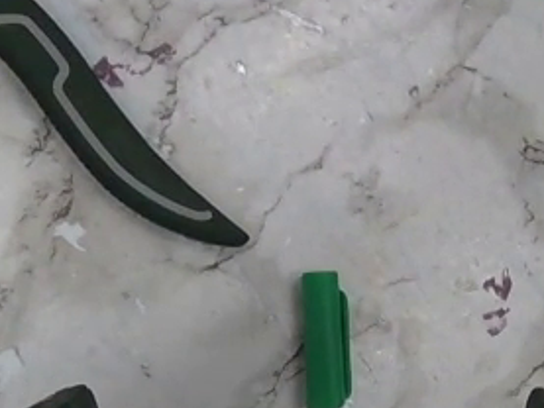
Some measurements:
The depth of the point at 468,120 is 24.8 centimetres.
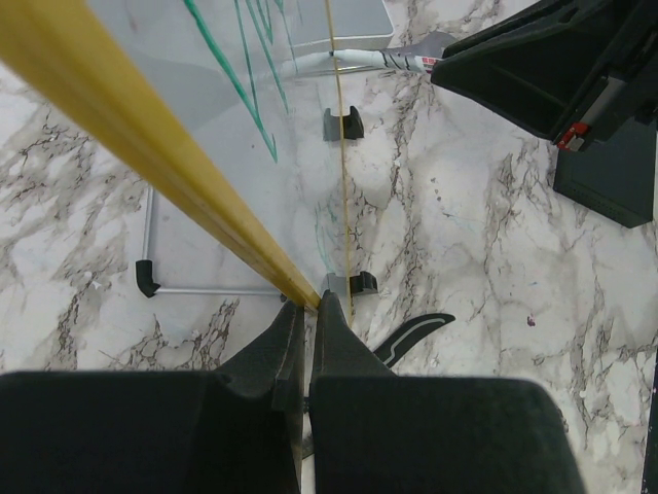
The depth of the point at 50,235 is 27.7 centimetres.
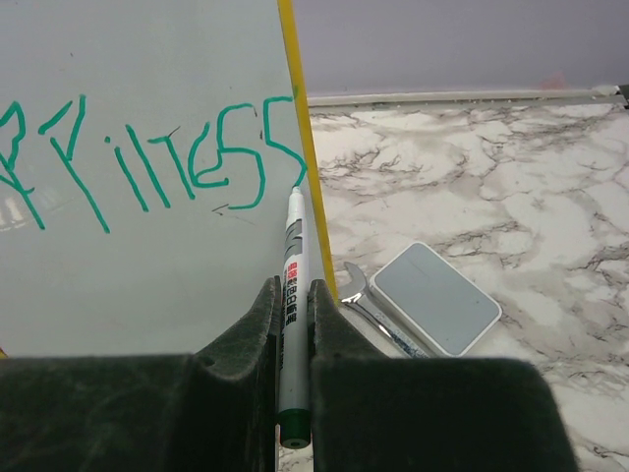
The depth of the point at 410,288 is 35.1 centimetres.
